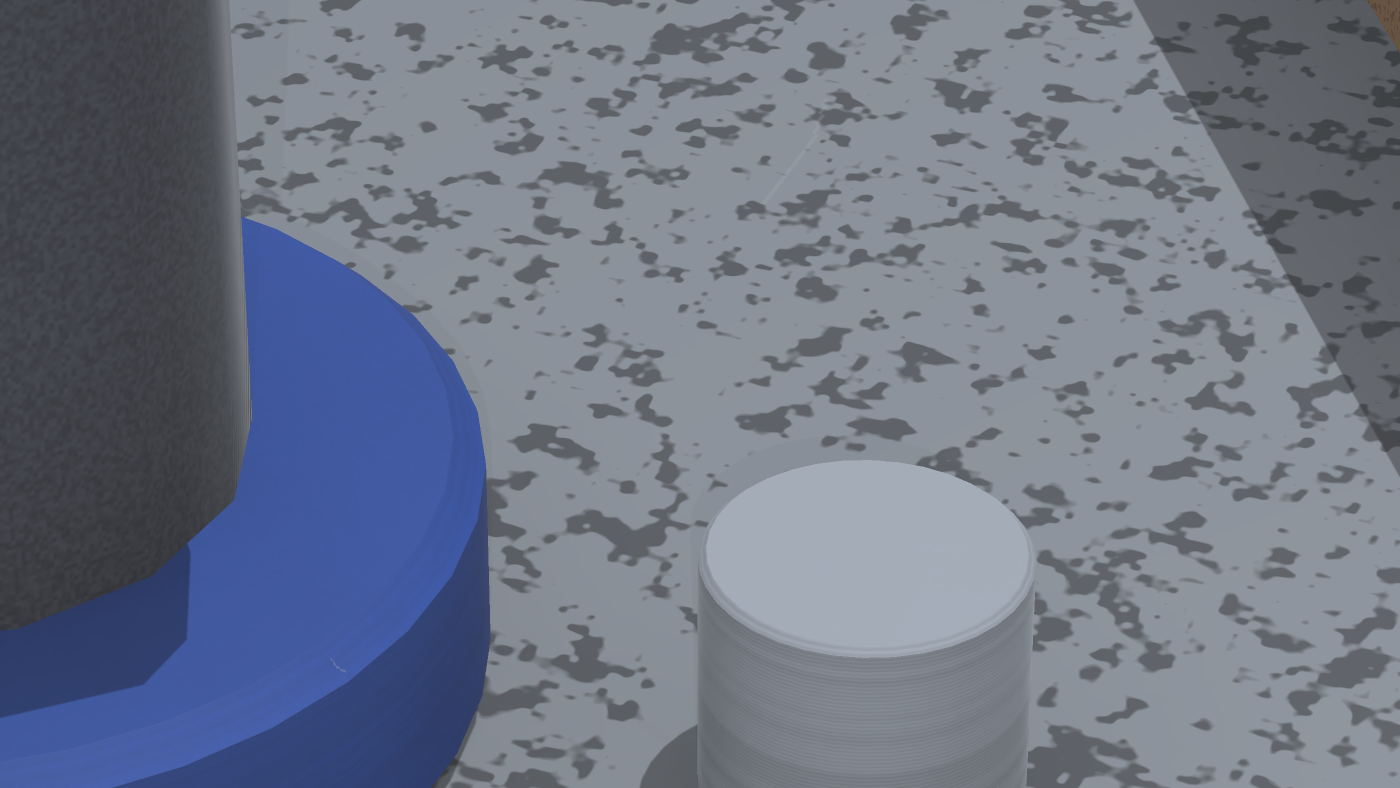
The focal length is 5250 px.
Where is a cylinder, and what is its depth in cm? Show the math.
Location: (864, 633)
Edge pixels: (698, 624), (1033, 624)
Apparent size = 1033 - 698 = 335 px
Real size ~ 4.0 cm
Distance from the camera = focal length * real size / apparent size = 5250 * 4.0 / 335 = 62.7 cm
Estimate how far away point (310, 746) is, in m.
0.619
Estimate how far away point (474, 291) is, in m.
0.750
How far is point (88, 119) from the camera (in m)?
0.593
